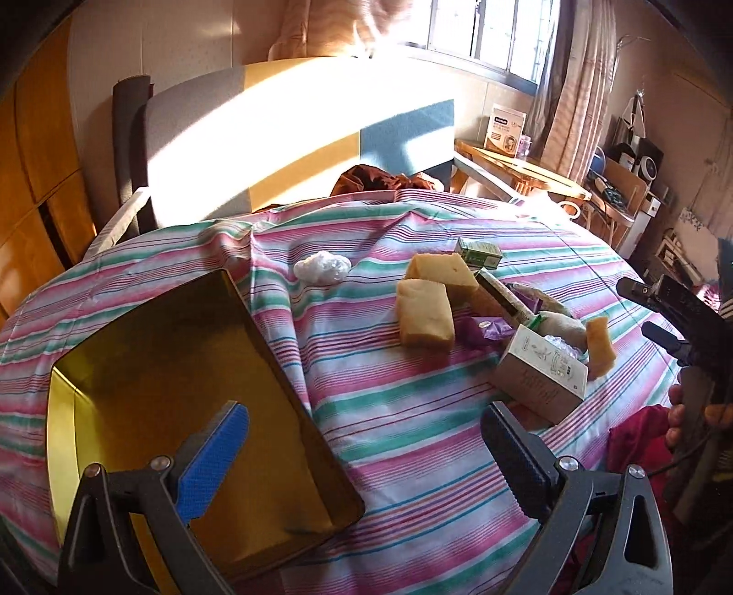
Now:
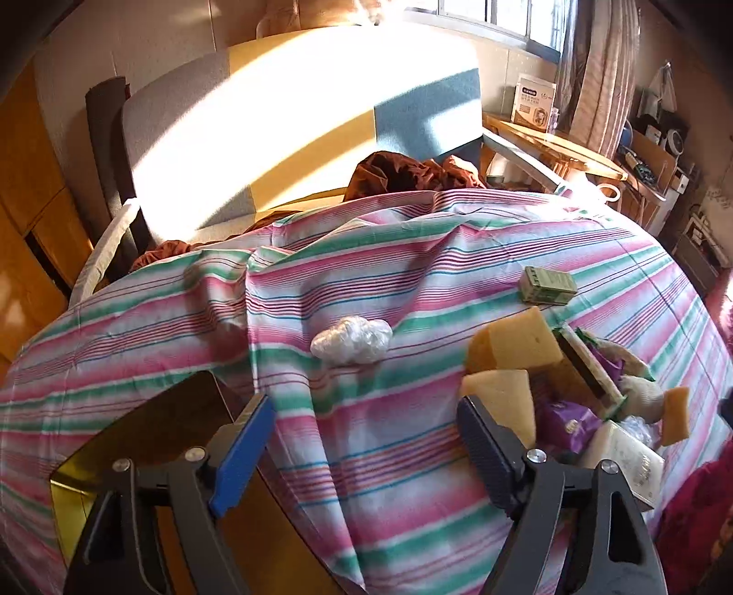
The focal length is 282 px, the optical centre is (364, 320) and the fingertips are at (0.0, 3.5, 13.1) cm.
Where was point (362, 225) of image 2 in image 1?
[336, 206]
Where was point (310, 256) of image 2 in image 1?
[298, 224]
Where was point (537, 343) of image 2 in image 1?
[455, 272]
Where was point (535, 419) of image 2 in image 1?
[454, 319]
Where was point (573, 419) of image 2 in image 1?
[487, 321]
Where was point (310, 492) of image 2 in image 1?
[281, 357]
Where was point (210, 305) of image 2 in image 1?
[222, 249]
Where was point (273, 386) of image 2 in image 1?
[264, 291]
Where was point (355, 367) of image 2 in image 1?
[323, 287]
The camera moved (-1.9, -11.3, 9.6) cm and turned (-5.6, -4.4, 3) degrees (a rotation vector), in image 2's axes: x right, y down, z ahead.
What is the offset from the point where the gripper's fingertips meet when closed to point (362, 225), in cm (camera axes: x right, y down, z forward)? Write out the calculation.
Same point in image 1: (336, 206)
Lens distortion: too large to triangulate
Depth ≈ 31.1 cm
Right of the camera ≈ -0.3 cm
Down from the camera ≈ -10.9 cm
Offset = (right, down, depth) - fingertips = (-0.3, -10.9, 31.1) - (0.0, 3.5, 13.1) = (-0.3, -14.4, 18.0) cm
Between the fingers? no
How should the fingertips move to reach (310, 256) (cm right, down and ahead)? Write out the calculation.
Same point in image 1: (298, 224)
Lens distortion: too large to triangulate
Depth ≈ 30.7 cm
Right of the camera ≈ -6.0 cm
Down from the camera ≈ -7.2 cm
Offset = (right, down, depth) - fingertips = (-6.0, -7.2, 30.7) - (0.0, 3.5, 13.1) = (-6.0, -10.7, 17.6) cm
Between the fingers? no
